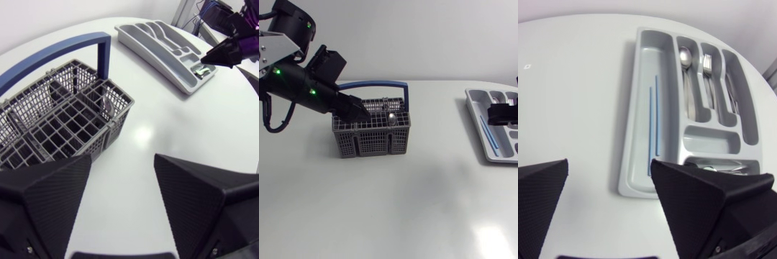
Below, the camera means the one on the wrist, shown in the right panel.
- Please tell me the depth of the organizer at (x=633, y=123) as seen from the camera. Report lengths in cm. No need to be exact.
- The camera is 25 centimetres from the organizer at (x=633, y=123).
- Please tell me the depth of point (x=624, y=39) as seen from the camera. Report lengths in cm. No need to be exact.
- The camera is 39 centimetres from point (x=624, y=39).
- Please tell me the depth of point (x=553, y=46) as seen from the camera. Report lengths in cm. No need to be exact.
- The camera is 34 centimetres from point (x=553, y=46).
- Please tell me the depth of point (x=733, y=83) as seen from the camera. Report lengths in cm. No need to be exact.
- The camera is 38 centimetres from point (x=733, y=83).
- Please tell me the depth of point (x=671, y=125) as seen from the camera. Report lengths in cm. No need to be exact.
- The camera is 29 centimetres from point (x=671, y=125).
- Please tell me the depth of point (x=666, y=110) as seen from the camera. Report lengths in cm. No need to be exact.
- The camera is 32 centimetres from point (x=666, y=110).
